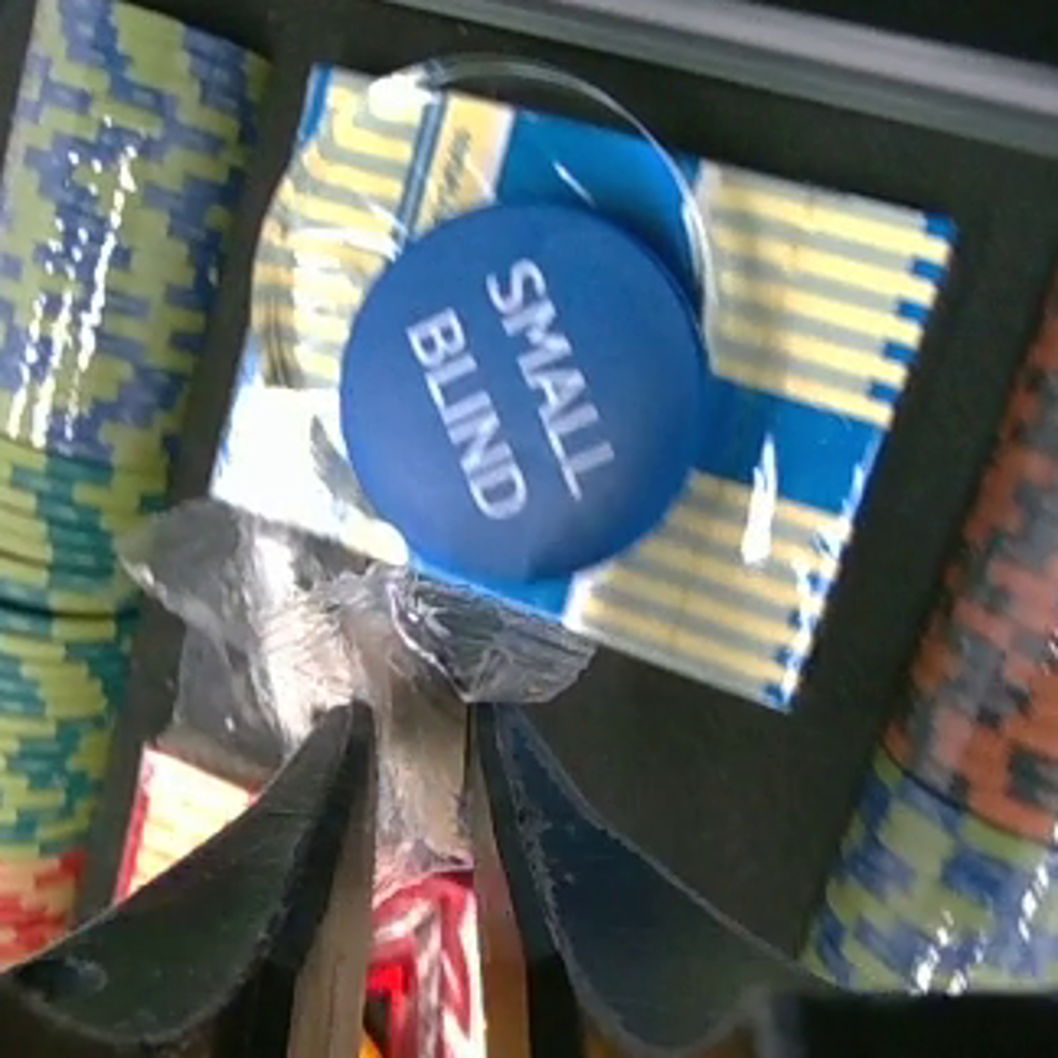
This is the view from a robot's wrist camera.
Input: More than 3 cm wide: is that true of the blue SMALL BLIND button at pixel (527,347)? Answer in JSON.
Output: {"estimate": true}
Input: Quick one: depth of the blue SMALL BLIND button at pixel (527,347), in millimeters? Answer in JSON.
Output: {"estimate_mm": 160}
